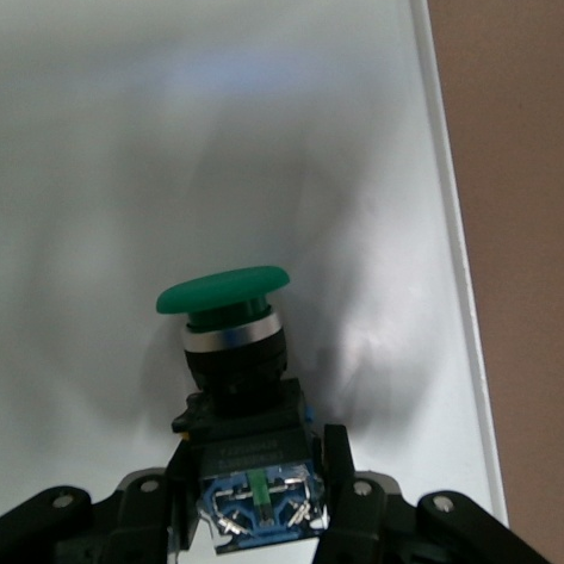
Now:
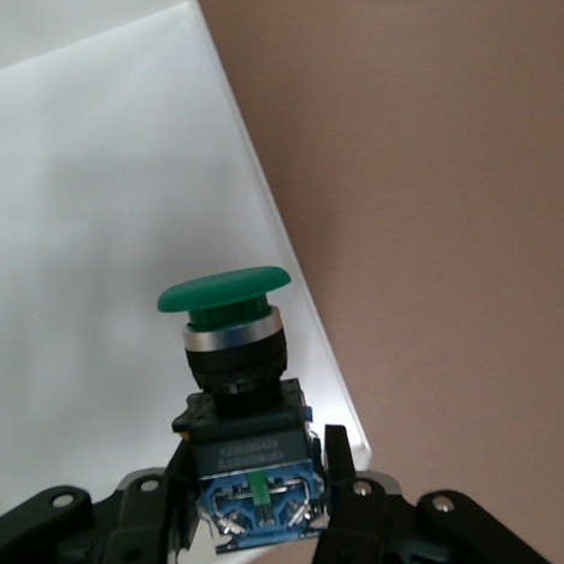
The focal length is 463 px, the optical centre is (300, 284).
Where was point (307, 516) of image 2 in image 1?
moved
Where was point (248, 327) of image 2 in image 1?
moved
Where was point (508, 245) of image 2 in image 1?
out of view
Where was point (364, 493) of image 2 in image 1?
on the gripper
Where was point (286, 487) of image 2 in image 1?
moved
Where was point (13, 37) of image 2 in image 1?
out of view
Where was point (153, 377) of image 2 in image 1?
hidden
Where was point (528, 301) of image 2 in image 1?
out of view
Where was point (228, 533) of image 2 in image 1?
moved
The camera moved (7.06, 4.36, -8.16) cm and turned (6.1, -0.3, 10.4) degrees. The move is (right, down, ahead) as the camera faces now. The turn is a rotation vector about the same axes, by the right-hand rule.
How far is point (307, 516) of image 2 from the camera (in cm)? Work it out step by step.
In image 1: it moved, so can't triangulate
Estimated depth: about 13.5 cm
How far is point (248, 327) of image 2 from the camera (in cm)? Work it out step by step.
In image 1: it moved, so can't triangulate
Estimated depth: about 13.4 cm
